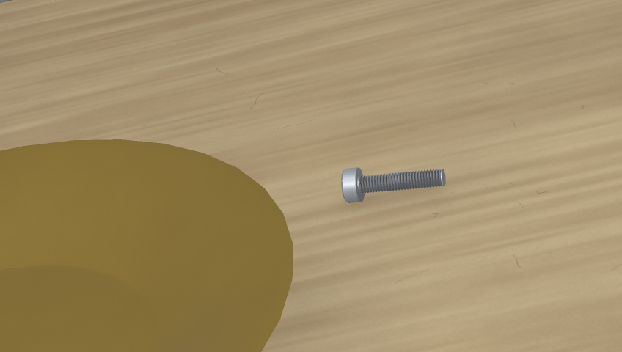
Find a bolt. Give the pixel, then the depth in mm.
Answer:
[386,182], 458 mm

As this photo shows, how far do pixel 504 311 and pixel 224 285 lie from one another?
6.9 cm

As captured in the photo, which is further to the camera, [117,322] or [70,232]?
[70,232]

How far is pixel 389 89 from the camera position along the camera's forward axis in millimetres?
517

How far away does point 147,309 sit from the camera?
434 millimetres

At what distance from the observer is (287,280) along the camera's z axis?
0.400 metres

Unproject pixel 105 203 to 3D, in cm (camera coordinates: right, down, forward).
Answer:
(-5.7, 0.8, 46.9)

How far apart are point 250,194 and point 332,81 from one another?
0.100 m

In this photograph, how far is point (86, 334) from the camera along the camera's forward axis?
0.431m

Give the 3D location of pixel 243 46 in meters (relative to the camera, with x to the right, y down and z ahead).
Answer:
(-0.023, -0.043, 0.567)

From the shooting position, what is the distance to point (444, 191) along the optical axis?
459mm

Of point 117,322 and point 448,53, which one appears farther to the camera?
point 448,53

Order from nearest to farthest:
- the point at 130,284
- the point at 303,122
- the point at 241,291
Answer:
the point at 241,291, the point at 130,284, the point at 303,122

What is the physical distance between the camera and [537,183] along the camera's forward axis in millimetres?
452

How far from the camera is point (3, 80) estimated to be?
1.928ft

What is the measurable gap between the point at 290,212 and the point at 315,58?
0.305 ft

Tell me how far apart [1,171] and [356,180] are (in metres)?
0.105

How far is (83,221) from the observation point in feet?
1.539
